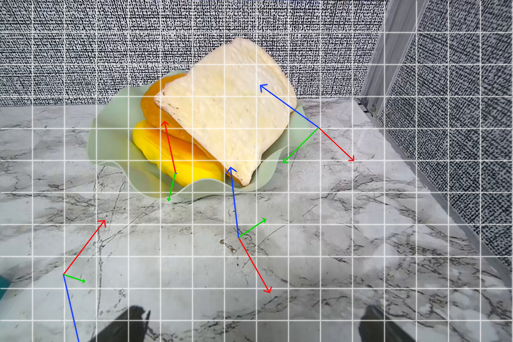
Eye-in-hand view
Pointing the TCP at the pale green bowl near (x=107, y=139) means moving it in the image up.
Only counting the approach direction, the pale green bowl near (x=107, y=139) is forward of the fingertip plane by 15.5 centimetres.
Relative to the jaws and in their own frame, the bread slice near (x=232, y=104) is 2.2 centimetres to the left, 6.5 centimetres up and 15.7 centimetres forward.
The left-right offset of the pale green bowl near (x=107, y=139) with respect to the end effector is 14.5 centimetres to the left.
